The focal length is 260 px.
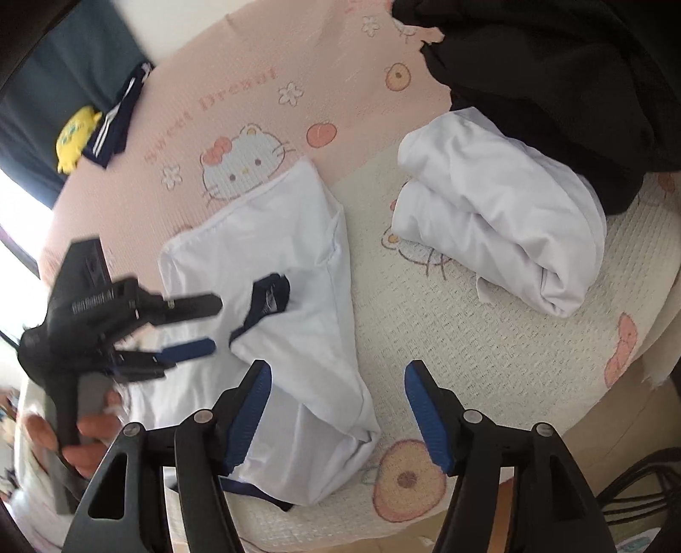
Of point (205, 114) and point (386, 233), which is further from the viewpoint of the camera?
point (205, 114)

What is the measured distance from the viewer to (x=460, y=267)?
20.0cm

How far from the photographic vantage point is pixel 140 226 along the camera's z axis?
431 mm

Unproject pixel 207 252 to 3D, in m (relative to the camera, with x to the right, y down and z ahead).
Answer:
(-0.196, -0.054, 0.356)

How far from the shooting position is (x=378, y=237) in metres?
0.258

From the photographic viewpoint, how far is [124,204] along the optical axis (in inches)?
16.25

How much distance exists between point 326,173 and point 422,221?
8.91 inches

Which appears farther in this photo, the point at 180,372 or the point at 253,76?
the point at 253,76

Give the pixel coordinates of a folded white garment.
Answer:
[502,230]

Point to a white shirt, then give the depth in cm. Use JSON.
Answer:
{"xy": [264, 238], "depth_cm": 31.3}

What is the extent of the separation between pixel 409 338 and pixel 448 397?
0.357ft

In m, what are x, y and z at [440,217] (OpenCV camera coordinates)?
(0.078, -0.055, 0.184)

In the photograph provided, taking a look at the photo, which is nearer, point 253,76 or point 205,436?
point 205,436

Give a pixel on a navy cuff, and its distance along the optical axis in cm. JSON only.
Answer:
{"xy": [266, 296], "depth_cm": 22.6}

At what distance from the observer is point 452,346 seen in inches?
6.88

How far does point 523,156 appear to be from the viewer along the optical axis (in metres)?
0.131

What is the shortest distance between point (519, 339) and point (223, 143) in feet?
1.919

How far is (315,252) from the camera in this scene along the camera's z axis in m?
0.262

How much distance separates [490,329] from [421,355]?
2.18 inches

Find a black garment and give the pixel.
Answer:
(566, 85)

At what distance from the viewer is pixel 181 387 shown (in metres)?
0.217
